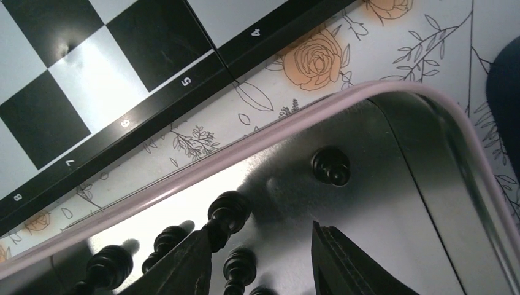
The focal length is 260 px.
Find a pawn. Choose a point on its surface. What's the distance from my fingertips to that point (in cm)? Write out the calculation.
Where the fingertips would meet: pixel (266, 243), depth ~ 9.5 cm
Pawn: pixel (241, 261), depth ~ 12.0 cm
Ahead = object depth - fingertip depth = 12.0 - 9.5 = 2.5 cm
Right of the fingertips ~ -1.1 cm
Down from the fingertips ~ 1.7 cm
Distance = sqrt(ahead**2 + right**2 + down**2) = sqrt(2.5**2 + (-1.1)**2 + 1.7**2) = 3.2 cm
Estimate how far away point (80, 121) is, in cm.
11.1
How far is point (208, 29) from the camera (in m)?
0.102
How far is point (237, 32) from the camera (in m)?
0.101
